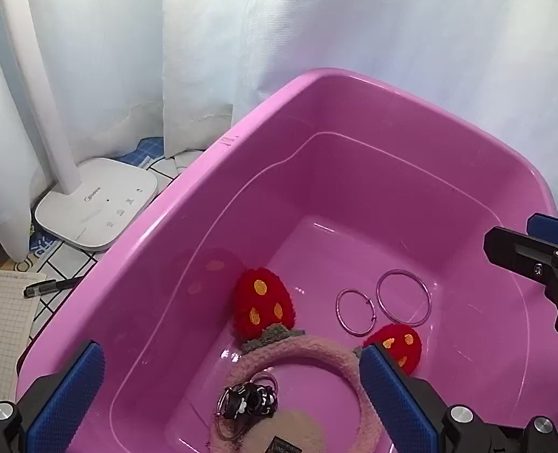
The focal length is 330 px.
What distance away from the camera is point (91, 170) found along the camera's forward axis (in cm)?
39.4

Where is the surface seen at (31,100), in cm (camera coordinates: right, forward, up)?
(-24.8, 25.4, 13.8)

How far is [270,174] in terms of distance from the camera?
257mm

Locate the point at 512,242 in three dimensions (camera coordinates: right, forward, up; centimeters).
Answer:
(11.3, 13.1, -0.5)

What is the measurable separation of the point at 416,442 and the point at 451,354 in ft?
0.799

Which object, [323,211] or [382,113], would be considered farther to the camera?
[323,211]

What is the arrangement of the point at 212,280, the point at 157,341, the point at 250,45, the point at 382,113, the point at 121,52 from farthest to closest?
the point at 121,52, the point at 382,113, the point at 250,45, the point at 212,280, the point at 157,341

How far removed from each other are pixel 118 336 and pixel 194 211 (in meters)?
0.075

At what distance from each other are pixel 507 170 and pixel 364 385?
265 millimetres

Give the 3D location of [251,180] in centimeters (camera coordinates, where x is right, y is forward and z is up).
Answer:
(-1.8, 22.8, 3.2)

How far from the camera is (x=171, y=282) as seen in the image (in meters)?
0.172

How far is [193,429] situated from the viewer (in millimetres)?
236

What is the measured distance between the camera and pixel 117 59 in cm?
33.3

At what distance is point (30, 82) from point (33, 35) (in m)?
0.051

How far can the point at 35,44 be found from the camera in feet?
0.735

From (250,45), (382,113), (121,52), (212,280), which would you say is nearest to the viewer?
(212,280)

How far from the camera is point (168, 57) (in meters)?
0.313

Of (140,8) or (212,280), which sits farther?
(140,8)

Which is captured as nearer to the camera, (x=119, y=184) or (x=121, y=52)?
(x=121, y=52)

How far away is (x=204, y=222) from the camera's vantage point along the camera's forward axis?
0.607 feet

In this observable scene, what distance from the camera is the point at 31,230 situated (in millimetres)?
333

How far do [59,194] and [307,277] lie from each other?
12.90 inches

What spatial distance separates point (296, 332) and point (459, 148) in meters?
0.227
